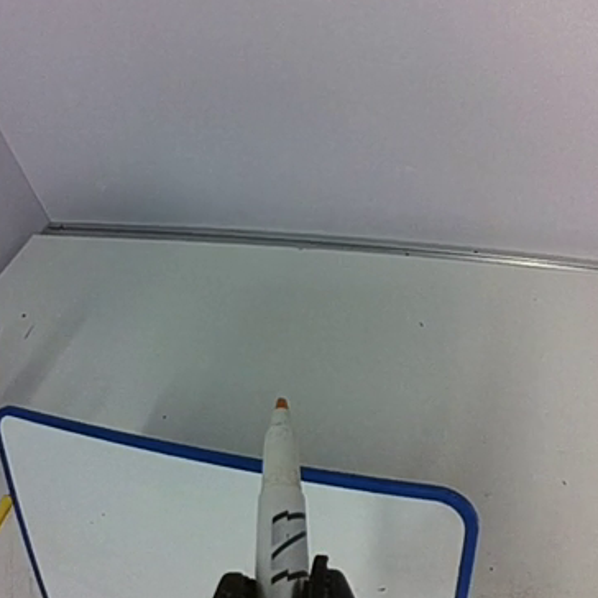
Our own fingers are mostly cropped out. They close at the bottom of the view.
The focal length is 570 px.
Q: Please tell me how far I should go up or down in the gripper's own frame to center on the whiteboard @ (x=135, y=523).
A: Down: 6.2in.
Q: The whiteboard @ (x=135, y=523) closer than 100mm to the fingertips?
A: No.
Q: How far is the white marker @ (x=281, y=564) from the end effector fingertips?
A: 0.3in.
